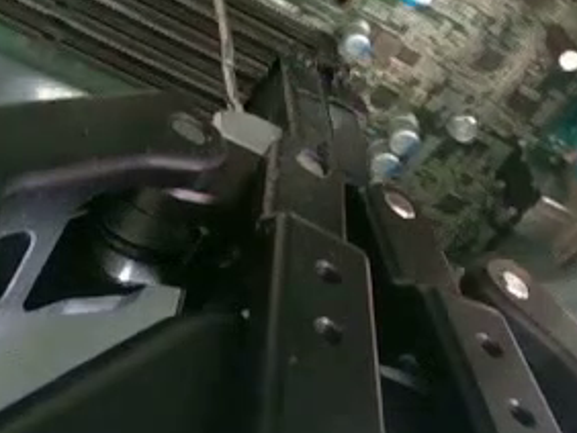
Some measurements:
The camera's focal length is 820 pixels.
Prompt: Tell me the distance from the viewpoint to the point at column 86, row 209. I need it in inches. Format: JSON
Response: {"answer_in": 4.2}

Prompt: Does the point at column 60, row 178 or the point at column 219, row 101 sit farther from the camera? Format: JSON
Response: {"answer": "point at column 219, row 101"}

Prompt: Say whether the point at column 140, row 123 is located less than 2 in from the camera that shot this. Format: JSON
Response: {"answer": false}

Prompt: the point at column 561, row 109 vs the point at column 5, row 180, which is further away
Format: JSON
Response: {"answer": "point at column 561, row 109"}

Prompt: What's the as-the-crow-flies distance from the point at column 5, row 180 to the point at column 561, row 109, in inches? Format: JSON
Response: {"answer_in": 6.9}

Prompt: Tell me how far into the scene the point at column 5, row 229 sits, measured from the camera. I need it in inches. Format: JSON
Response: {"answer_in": 3.3}

